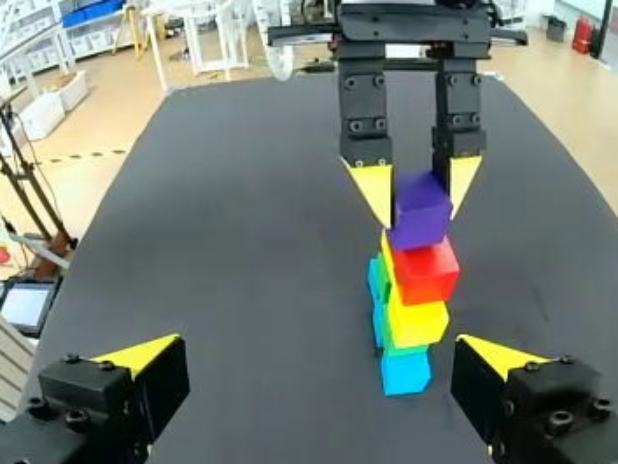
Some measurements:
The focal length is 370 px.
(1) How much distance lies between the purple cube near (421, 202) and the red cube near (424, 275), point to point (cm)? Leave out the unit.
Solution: 4.1
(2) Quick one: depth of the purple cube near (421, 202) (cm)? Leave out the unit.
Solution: 18.9
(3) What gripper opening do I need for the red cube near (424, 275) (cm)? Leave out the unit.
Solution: 3.7
